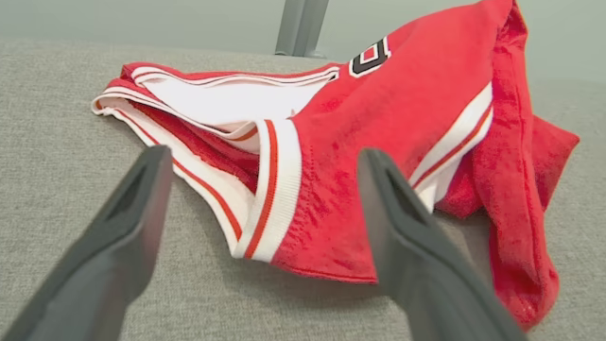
[INFO] the spot at (572, 73) depth from viewpoint: 94.6 centimetres.
[INFO] the spot at (605, 233) or the spot at (16, 261) in front: The spot at (16, 261).
[INFO] the spot at (346, 114) distance from lens: 21.9 centimetres.
[INFO] distance between the spot at (605, 233) and the spot at (346, 114): 20.4 centimetres.
[INFO] distance from the spot at (77, 327) to the spot at (16, 261): 15.8 centimetres.
[INFO] deeper object, the spot at (600, 76) vs the spot at (120, 236): The spot at (600, 76).
[INFO] distance from camera to the spot at (77, 327): 6.3 centimetres.
